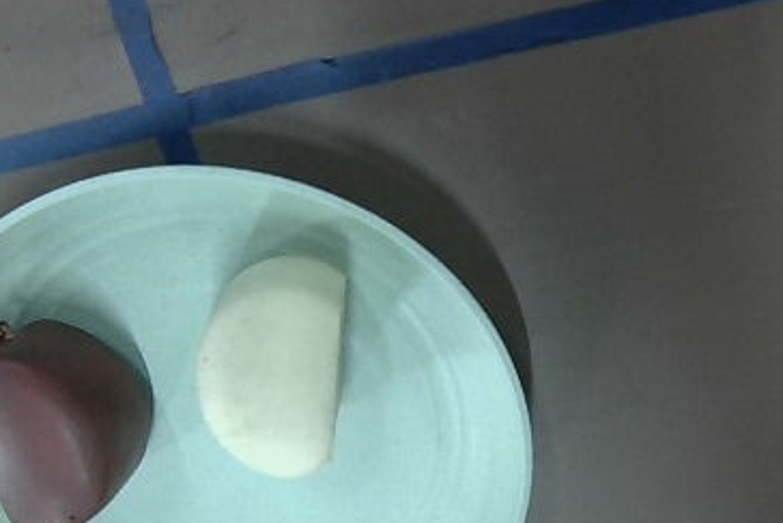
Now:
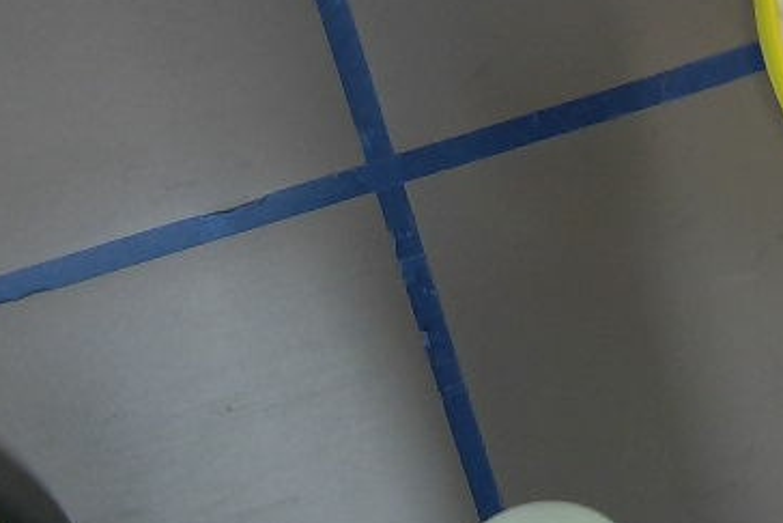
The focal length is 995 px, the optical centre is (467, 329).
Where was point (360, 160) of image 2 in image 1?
out of view
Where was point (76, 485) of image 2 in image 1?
[537, 274]
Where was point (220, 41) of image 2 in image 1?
out of view
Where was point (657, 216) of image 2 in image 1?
out of view
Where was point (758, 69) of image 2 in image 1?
out of view
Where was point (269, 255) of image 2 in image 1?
out of view
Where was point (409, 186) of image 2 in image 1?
out of view
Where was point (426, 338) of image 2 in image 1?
out of view
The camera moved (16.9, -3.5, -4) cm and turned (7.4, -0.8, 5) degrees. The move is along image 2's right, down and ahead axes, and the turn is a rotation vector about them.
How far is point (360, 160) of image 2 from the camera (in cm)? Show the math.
In image 1: out of view, so can't triangulate
Estimated depth ≈ 33.5 cm
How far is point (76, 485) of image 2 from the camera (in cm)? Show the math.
In image 1: (537, 274)
Lens distortion: small
With the camera's turn undone = (537, 274) rotated by (-7.4, 0.8, -5) degrees = (552, 396)
Shift in x = 552 - 76 = 476 px
Pixels from centre = 552 - 467 = 85 px
Depth = (focal length * move right - pixels from centre * move ahead) / shift = (995 * 16.9 - 85 * (-4)) / 476 = (16815.5 - (-340)) / 476 = 17155.5 / 476 = 36.0 cm
